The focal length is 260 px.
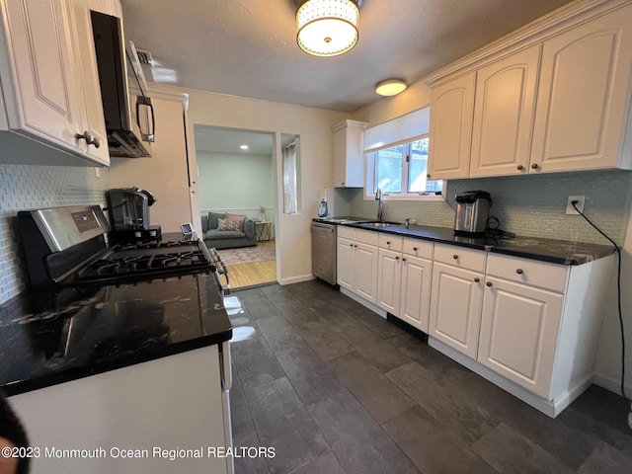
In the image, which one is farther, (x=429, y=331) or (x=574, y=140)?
(x=429, y=331)

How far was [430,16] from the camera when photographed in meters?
1.67

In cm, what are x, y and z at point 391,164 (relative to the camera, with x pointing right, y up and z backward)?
(93, 89, -319)

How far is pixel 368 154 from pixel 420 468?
122 inches

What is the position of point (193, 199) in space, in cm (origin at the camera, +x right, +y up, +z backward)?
(-120, 36, -254)

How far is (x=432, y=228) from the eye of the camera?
246 centimetres

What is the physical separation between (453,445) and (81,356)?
1567 millimetres

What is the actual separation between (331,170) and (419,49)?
70.2 inches

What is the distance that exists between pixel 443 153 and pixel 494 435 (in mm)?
1869

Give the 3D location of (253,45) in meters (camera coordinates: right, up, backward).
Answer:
(-0.48, 1.46, -1.99)

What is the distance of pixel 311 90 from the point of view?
9.26 feet

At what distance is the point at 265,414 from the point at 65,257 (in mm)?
1242

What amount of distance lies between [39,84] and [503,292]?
210 centimetres

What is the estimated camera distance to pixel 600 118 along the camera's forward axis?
1.33 meters

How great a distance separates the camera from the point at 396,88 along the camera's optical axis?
262 cm

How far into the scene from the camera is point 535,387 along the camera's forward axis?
55.8 inches

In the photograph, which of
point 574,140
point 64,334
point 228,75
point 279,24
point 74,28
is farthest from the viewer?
point 228,75

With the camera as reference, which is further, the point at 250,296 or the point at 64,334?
the point at 250,296

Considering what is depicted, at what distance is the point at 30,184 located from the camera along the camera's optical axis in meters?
1.03

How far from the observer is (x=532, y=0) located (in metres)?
1.52

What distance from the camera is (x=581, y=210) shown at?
164cm

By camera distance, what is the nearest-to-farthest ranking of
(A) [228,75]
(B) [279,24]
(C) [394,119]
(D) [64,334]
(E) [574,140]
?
(D) [64,334] < (E) [574,140] < (B) [279,24] < (A) [228,75] < (C) [394,119]

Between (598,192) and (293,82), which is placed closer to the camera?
(598,192)
